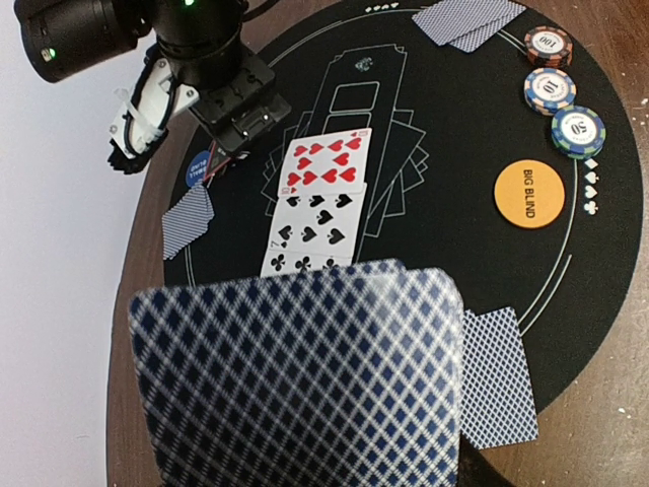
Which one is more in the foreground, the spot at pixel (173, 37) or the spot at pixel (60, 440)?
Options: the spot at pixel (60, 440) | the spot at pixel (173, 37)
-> the spot at pixel (173, 37)
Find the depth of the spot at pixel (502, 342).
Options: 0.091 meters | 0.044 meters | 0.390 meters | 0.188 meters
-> 0.188 meters
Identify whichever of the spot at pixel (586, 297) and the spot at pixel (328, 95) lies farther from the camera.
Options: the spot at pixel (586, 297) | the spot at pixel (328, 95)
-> the spot at pixel (328, 95)
